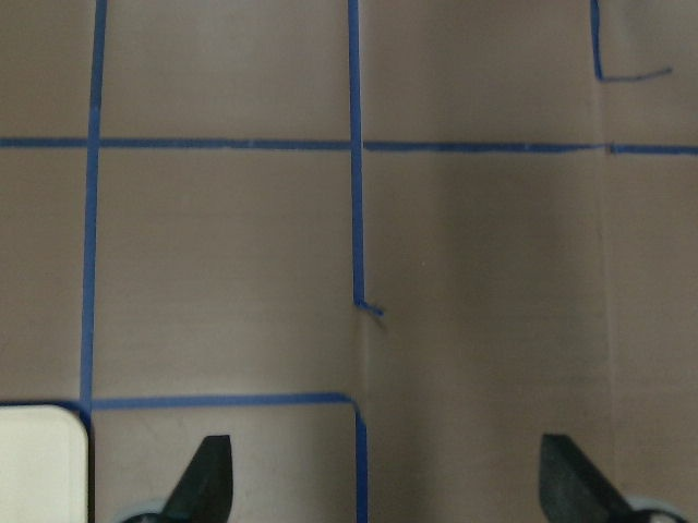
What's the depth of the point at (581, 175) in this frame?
Estimated at 496 millimeters.
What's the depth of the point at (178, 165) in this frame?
Estimated at 465 millimeters.
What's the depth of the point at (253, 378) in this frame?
Estimated at 453 millimeters.
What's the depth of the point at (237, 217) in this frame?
Estimated at 465 millimeters.
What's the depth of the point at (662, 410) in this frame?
Estimated at 481 millimeters.
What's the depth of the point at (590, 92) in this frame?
Estimated at 506 millimeters.
